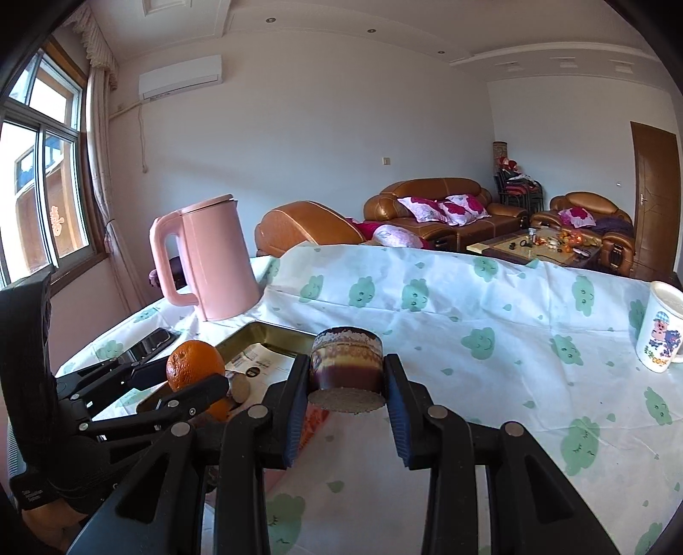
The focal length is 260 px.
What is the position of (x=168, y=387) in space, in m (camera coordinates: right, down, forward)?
(-0.188, 0.099, 0.221)

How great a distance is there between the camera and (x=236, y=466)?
0.05m

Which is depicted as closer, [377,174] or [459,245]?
[459,245]

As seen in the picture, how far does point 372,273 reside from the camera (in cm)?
45.6

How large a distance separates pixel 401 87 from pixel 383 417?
3.59 metres

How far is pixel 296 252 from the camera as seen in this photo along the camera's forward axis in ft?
1.72

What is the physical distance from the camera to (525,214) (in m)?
2.81

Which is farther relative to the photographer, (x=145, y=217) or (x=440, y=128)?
(x=440, y=128)

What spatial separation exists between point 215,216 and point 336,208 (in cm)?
238.2

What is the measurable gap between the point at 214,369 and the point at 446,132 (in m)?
3.95

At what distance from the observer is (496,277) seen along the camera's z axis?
0.35 metres

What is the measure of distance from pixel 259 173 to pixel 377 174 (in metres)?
1.30

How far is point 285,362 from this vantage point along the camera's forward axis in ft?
1.03

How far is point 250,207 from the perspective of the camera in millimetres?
2239

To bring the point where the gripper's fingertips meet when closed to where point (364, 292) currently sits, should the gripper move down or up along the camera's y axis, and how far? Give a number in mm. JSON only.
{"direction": "up", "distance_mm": 39}

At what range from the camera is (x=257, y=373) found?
0.978ft

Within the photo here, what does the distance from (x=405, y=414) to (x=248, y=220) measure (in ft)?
8.17

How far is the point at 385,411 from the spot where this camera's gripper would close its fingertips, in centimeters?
12.8

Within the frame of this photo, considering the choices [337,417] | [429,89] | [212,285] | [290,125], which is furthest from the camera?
[429,89]

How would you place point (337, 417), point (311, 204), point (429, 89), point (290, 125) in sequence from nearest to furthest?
point (337, 417), point (311, 204), point (290, 125), point (429, 89)

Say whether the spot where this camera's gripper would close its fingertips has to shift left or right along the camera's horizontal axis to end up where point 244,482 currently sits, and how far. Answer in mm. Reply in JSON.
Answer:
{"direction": "left", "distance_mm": 24}

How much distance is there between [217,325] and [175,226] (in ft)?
0.61

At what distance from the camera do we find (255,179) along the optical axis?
217.2cm

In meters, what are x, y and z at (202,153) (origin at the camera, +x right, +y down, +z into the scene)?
(-1.283, -1.274, 1.861)

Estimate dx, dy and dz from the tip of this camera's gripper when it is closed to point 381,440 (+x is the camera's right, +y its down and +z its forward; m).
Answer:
(0.030, 0.089, 0.069)

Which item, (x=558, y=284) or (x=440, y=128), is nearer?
(x=558, y=284)

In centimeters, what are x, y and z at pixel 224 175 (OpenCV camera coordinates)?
(-108.8, -107.9, 202.5)
